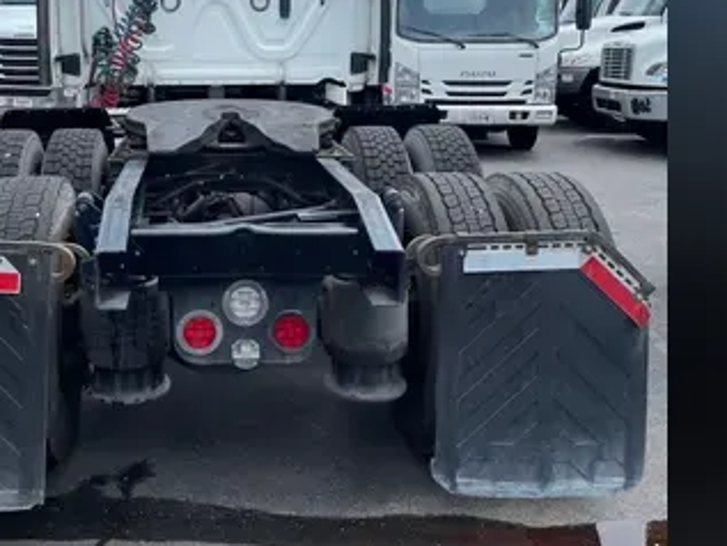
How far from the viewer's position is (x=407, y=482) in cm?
391

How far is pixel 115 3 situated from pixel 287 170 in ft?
6.65

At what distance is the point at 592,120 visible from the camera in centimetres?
1611

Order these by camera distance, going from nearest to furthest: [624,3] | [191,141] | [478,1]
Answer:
1. [191,141]
2. [478,1]
3. [624,3]

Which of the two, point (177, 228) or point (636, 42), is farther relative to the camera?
point (636, 42)

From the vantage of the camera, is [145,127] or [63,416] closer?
[63,416]

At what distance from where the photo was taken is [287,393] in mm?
4690

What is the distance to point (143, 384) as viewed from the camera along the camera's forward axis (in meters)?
3.52

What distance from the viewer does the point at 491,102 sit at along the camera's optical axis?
11601 millimetres

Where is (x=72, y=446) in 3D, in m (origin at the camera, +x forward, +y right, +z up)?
(3.77, -1.08, -0.65)

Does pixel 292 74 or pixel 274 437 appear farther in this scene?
pixel 292 74

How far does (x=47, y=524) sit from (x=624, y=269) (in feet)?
6.81

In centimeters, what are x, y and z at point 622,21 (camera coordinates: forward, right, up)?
(1369, 341, 332)

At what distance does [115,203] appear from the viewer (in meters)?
3.42

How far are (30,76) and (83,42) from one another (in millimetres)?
7924

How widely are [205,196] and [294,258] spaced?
1.12 metres

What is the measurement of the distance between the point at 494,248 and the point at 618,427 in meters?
0.70

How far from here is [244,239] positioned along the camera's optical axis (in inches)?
123

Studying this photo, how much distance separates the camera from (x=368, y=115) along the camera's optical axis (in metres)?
5.99

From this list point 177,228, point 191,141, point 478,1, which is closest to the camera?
point 177,228

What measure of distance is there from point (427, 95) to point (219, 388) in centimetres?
741

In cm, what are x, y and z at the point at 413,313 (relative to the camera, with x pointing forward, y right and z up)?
(376, 18, -14)

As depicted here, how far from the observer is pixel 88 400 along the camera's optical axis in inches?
178
